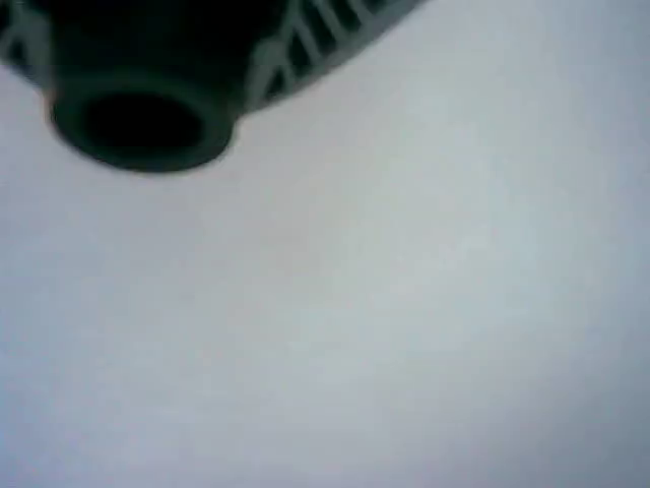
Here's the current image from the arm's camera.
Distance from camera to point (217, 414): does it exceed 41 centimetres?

No

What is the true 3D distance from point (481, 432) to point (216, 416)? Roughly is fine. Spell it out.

Eleven centimetres

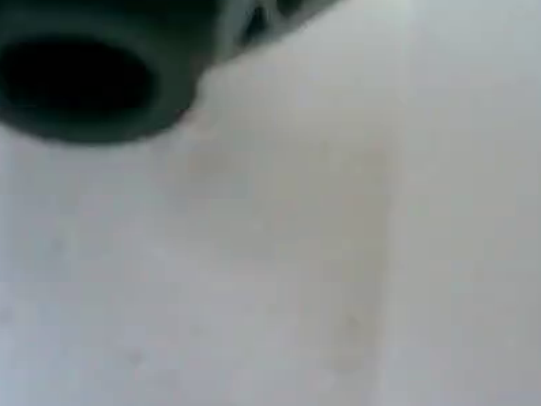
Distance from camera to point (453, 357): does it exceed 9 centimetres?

Yes

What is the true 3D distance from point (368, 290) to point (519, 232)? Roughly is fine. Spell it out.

Four centimetres

